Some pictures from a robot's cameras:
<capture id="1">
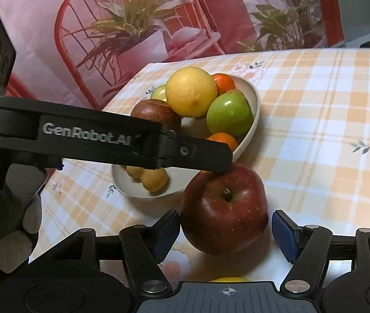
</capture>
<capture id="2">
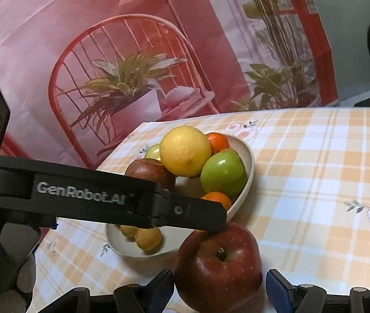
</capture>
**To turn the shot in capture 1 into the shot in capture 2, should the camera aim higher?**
yes

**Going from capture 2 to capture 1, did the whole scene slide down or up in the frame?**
up

